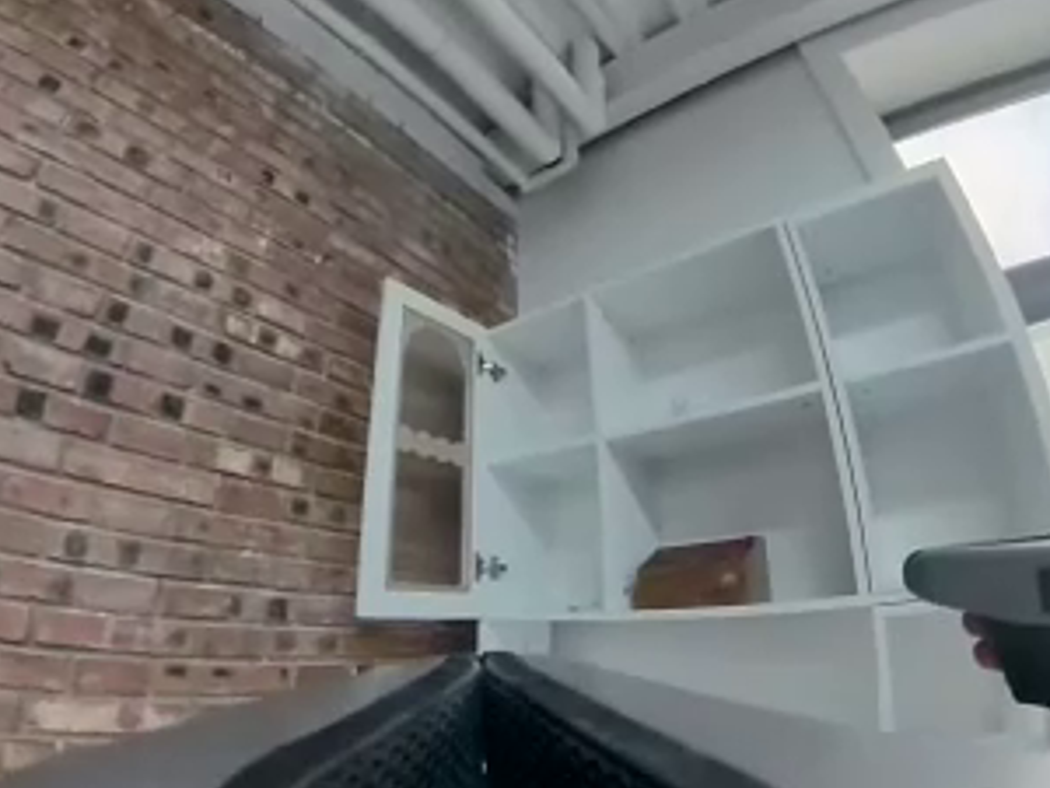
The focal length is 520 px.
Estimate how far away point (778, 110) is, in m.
1.235
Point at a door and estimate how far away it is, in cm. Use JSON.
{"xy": [425, 457], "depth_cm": 99.7}
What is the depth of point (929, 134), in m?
1.223
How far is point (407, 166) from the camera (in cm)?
137.1
